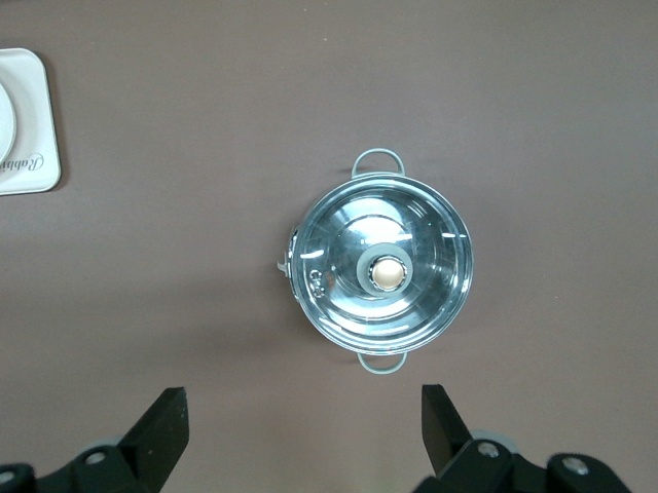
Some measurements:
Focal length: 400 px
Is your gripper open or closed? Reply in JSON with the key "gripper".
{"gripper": "open"}
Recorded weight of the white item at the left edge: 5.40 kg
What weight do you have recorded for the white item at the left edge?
5.40 kg
Is the lidded pot @ [380, 270] right of the gripper or left of it?
Aligning the TCP with the lidded pot @ [380, 270] requires a shift to the right.
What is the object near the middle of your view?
A pot with a glass lid
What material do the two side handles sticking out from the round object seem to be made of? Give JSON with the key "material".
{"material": "metal"}
What's the approach-axis offset to the lidded pot @ [380, 270] from the fingertips in mm?
Moving straight along its axis, the tool tip reaches the level of the lidded pot @ [380, 270] after 308 millimeters.
